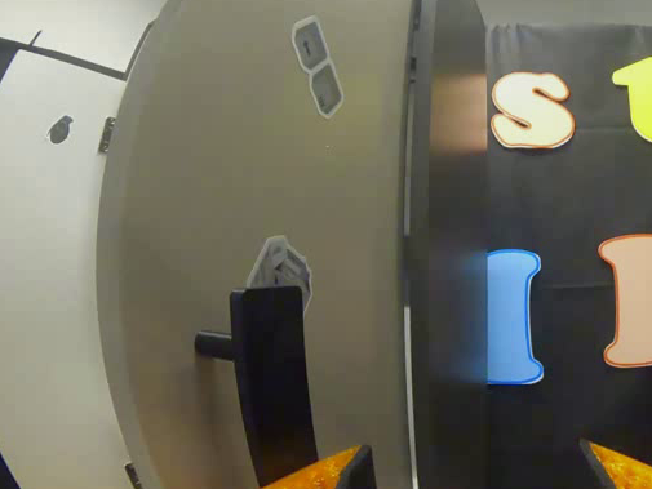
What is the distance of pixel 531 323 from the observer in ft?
2.435

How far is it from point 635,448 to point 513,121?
2.897ft

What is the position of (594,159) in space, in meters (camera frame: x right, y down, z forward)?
(0.551, -0.224, 0.725)

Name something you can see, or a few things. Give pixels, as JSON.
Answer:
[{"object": "black door handle", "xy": [273, 385]}]

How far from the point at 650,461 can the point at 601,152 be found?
0.807m

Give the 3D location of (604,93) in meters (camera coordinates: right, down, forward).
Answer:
(0.597, -0.422, 0.731)

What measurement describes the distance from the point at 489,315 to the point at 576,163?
1.377ft

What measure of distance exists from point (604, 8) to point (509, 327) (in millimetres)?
1004

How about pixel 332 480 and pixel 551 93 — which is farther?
pixel 551 93

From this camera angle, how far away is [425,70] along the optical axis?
33.1 centimetres

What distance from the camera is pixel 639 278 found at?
0.647 meters

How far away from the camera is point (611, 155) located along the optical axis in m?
0.708

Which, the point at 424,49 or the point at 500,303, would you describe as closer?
the point at 424,49

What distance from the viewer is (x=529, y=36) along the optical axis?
0.834m

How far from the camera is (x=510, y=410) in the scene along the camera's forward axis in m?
0.738

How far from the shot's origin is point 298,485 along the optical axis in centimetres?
11.4

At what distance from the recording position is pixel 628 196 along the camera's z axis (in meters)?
0.681

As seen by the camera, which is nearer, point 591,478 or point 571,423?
point 591,478
